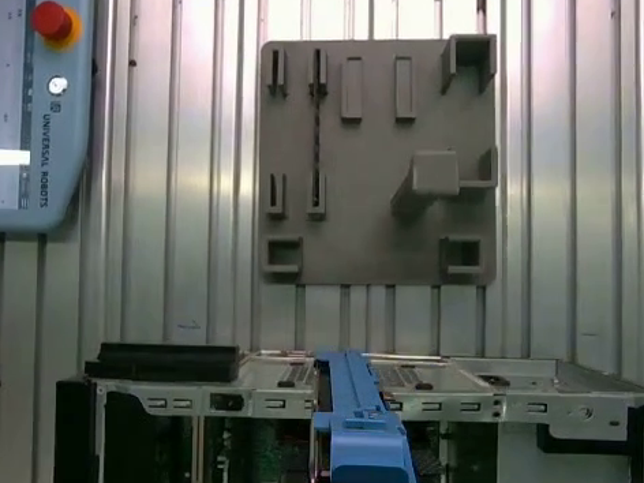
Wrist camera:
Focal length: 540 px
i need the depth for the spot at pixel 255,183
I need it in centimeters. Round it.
50 centimeters.
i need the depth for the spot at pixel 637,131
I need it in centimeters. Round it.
49 centimeters.
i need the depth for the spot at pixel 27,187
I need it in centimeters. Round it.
46 centimeters.
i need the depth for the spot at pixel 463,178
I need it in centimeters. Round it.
47 centimeters.
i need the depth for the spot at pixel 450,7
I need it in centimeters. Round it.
50 centimeters.
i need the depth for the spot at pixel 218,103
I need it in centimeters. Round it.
50 centimeters.
